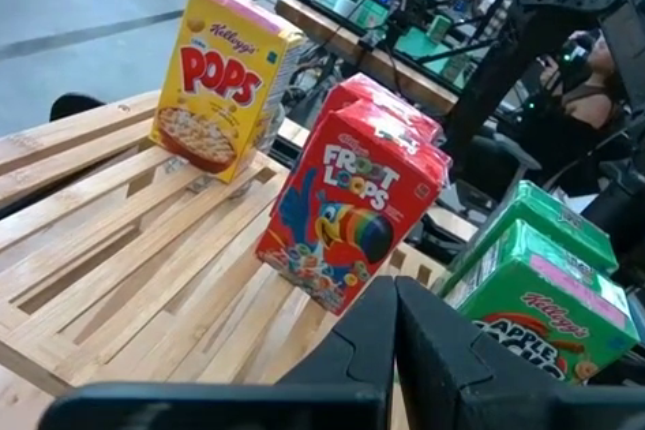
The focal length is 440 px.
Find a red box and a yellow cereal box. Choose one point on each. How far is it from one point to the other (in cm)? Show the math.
Red box: pixel (364, 184), depth ≈ 25.0 cm
Yellow cereal box: pixel (237, 44), depth ≈ 29.3 cm
Difference across the image ≈ 12.8 cm
Depth difference = 29.3 − 25.0 = 4.3 cm
Straight-line distance = √(difference across the image² + depth difference²) = √(12.8² + 4.3²) = 13.5 cm
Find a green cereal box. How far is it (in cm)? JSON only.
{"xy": [540, 301], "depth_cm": 21.7}
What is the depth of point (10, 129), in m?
1.641
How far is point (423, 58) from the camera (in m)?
1.692
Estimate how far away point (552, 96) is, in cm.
185.1
